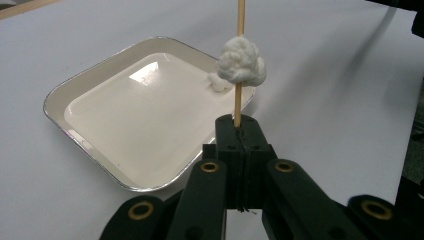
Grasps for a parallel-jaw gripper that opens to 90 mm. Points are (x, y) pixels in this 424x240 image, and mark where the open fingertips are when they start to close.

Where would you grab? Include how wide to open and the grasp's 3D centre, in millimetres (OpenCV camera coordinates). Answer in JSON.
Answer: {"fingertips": [[38, 128], [83, 118]], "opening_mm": 37, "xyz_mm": [-133, 3, 190]}

